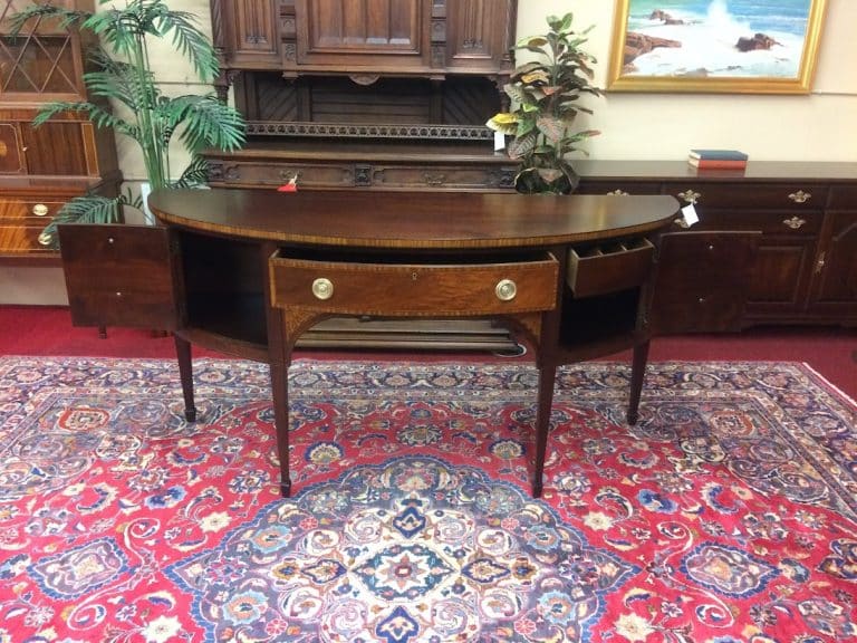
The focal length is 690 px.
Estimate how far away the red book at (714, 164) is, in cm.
347.9
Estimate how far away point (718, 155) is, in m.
3.50
